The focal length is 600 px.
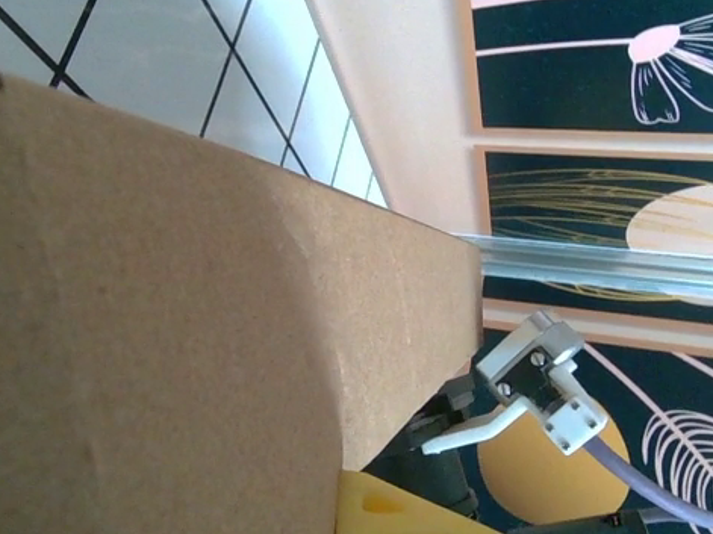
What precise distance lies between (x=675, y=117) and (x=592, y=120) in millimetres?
68

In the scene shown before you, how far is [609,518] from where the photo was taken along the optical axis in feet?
0.845

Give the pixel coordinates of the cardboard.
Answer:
(109,374)

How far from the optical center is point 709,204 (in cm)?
66.8

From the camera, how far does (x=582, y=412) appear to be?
0.791 feet

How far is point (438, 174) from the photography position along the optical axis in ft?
2.373

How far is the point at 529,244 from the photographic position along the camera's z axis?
0.835 m

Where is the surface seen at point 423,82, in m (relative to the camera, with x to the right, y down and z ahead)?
(0.062, -0.173, 0.573)

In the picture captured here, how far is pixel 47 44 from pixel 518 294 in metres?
0.719

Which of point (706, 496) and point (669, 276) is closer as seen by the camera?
point (706, 496)

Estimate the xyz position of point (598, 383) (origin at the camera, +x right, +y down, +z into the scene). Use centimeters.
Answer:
(30.8, 14.9, 77.8)

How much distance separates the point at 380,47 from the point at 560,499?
22.20 inches

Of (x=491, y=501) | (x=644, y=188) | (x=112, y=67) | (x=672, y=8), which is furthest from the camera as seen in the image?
(x=491, y=501)

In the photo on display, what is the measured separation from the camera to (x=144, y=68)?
0.936 ft

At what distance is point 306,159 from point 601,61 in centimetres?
25.5

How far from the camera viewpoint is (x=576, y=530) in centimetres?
25.8

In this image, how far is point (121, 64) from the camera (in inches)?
10.63

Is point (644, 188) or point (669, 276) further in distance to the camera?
point (669, 276)
